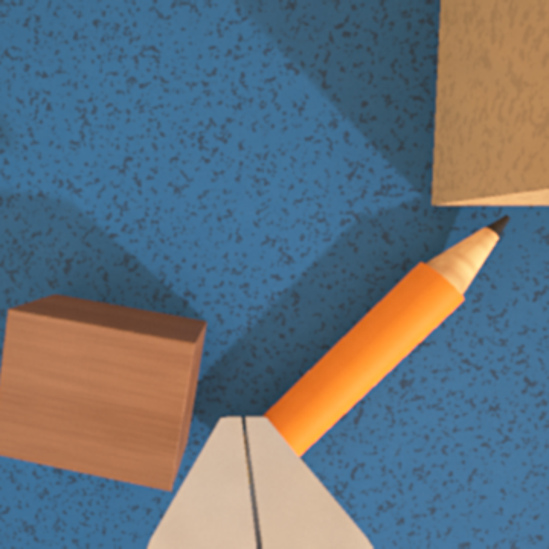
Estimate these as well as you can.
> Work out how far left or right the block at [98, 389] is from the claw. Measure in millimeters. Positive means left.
40
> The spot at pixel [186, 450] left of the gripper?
yes
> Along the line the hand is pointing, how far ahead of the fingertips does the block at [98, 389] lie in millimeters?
28
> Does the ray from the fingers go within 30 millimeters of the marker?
no
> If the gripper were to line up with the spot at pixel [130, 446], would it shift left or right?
left
